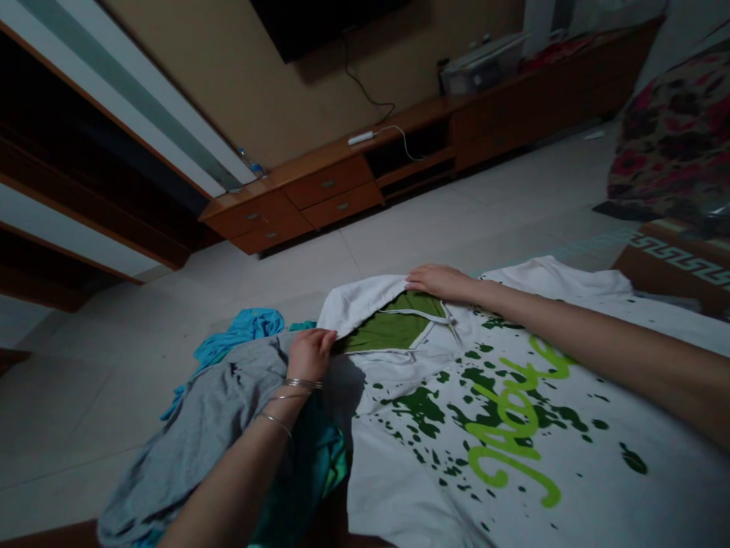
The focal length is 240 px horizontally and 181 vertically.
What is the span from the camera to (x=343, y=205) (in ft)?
4.77

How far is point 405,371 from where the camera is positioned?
0.34 meters

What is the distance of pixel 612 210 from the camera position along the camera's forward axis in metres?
0.90

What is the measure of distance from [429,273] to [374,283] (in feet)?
0.46

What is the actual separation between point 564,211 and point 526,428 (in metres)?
1.15

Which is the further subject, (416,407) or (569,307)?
(416,407)

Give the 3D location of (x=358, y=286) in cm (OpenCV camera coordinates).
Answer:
(-1.4, 3.5, 50.4)

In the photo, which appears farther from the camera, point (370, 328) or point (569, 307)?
point (370, 328)

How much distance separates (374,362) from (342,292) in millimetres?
194

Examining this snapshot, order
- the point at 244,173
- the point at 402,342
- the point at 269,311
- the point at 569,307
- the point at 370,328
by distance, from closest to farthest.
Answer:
the point at 569,307 → the point at 402,342 → the point at 370,328 → the point at 269,311 → the point at 244,173

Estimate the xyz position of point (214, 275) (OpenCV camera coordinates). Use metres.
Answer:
(-1.260, 0.017, 1.987)

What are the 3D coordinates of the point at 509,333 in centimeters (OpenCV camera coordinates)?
(21.4, 11.8, 34.6)

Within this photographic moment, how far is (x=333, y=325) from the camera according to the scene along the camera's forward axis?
0.46 metres

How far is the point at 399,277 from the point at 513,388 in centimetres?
29.9

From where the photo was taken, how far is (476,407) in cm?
29.0

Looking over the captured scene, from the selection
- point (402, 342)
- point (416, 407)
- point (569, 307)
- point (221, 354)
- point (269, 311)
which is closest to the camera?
point (569, 307)

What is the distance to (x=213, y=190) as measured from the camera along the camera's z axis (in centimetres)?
158.8

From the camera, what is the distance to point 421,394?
322mm

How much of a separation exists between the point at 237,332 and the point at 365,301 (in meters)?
0.33

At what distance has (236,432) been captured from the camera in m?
0.28

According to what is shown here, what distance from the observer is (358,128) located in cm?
146.6

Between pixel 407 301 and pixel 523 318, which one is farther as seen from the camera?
pixel 407 301

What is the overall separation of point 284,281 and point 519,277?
1.32 metres
